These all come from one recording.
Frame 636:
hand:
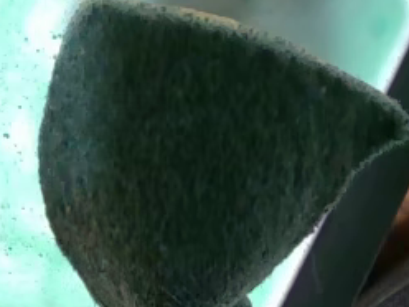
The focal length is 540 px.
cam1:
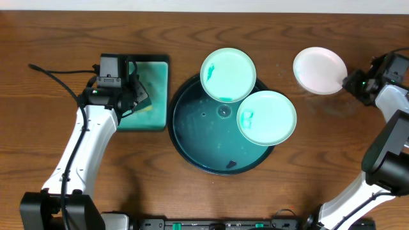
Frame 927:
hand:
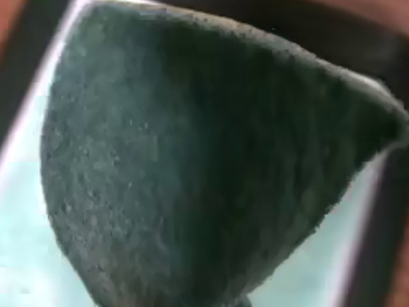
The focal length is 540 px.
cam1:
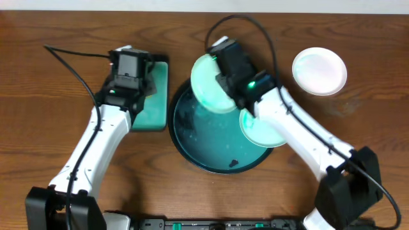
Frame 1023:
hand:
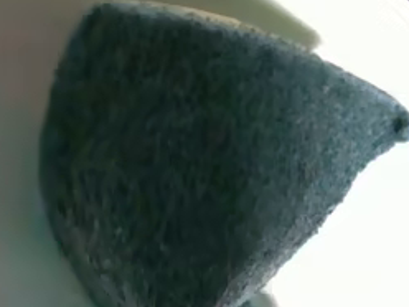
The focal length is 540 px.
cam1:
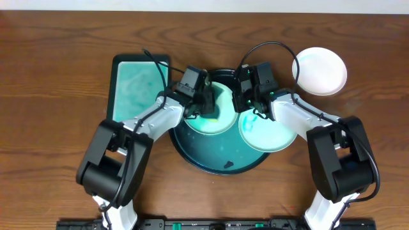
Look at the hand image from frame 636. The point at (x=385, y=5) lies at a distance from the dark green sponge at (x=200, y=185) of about twenty centimetres.
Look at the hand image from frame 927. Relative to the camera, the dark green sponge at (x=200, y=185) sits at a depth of nine centimetres.
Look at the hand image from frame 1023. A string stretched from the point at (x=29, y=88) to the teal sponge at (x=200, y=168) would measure four centimetres.
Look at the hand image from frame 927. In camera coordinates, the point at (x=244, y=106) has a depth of nine centimetres.
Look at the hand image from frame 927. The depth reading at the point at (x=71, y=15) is twenty-seven centimetres.
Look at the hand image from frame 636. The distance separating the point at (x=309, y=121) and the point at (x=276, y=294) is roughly sixteen centimetres.
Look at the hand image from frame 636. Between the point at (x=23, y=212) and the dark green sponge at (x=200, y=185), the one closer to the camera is the dark green sponge at (x=200, y=185).
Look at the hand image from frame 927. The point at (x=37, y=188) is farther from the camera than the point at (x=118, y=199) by sixteen centimetres.
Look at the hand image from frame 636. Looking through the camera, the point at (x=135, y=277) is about nine centimetres away.
